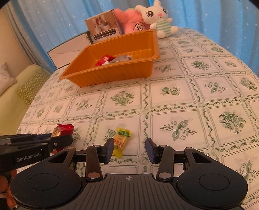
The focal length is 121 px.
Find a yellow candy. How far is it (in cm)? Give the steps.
Pixel: (120, 139)
Opposite edges: (114, 156), (125, 128)
Size in pixels = sqrt((125 - 114)^2 + (156 - 128)^2) = 30 px
Real size ≈ 4.6 cm
Depth = focal length * real size / size in pixels = 121 * 4.6 / 30 = 18.6 cm
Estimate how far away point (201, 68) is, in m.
0.248
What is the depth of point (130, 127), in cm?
20.2
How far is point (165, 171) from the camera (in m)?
0.060
